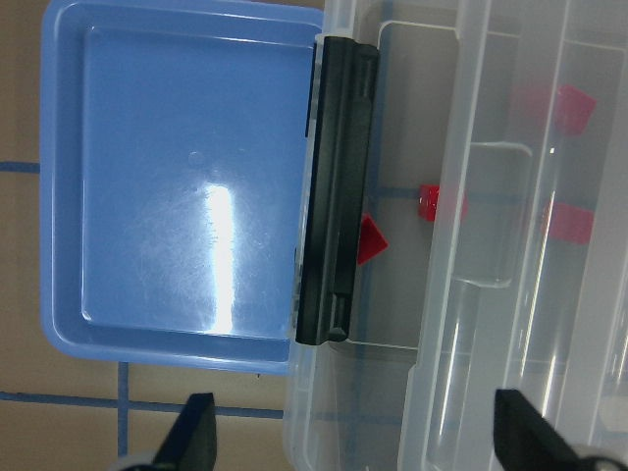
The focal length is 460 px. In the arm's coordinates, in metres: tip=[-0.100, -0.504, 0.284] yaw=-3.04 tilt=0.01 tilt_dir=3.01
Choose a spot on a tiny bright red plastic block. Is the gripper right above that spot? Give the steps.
Tiny bright red plastic block: at (374, 244)
Spot straight below the gripper: (336, 311)
Gap right in the picture ≈ 0.038 m
Gap up in the picture ≈ 0.024 m
Picture right, in the arm's axes = (cos(yaw), sin(yaw)) = (cos(-3.04), sin(-3.04)) = (-0.995, -0.101)
Picture up, in the arm's axes = (-sin(yaw), cos(yaw)) = (0.101, -0.995)
Move = gap right × picture right + gap up × picture up = 0.038 × (-0.995, -0.101) + 0.024 × (0.101, -0.995) = (-0.035, -0.028) m
New position = tip + move = (-0.100, -0.504) + (-0.035, -0.028) = (-0.135, -0.532) m
Length of the move = √((-0.035)² + (-0.028)²) = 0.045 m
Lined up (within 0.02 m)? 0.045 ≥ 0.02, so no
